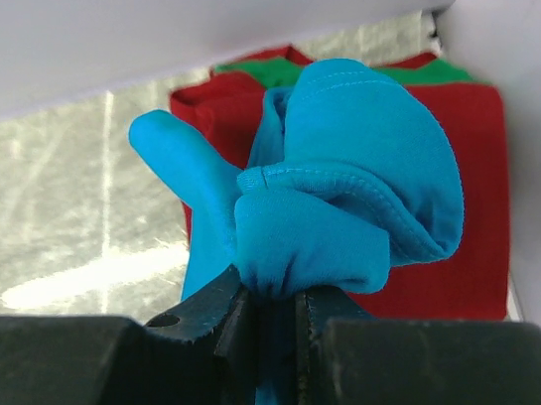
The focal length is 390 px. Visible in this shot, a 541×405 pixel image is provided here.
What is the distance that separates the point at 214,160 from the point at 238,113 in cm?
14.0

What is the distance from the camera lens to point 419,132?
132mm

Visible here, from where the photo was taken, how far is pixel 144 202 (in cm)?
38.8

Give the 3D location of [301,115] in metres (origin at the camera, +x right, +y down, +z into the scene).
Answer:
(0.011, -0.032, 0.143)

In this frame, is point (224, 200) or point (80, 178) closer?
point (224, 200)

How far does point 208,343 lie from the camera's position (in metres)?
0.056

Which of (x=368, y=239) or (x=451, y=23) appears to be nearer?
(x=368, y=239)

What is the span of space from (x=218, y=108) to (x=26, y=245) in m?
0.249

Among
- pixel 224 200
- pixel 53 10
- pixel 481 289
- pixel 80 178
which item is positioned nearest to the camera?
pixel 224 200

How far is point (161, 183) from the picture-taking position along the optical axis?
388mm

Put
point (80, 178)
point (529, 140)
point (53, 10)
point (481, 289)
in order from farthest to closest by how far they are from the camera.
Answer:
point (80, 178) > point (529, 140) > point (481, 289) > point (53, 10)

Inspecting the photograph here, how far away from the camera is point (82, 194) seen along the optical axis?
15.41 inches

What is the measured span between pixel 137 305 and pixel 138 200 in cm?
10.2

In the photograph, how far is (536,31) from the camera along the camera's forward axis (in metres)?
0.282

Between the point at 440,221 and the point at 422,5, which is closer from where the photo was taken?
the point at 440,221

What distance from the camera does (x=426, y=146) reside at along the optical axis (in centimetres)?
13.1

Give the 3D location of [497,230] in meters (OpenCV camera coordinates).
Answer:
(0.173, 0.022, 0.286)

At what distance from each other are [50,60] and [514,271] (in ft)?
1.553

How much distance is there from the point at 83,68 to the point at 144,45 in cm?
6.1

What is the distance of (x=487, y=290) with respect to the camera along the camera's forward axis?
0.292 metres

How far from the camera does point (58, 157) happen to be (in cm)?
39.4

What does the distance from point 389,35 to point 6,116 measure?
1.274ft

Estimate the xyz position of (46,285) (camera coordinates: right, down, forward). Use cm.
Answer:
(-21.7, 8.0, 38.9)
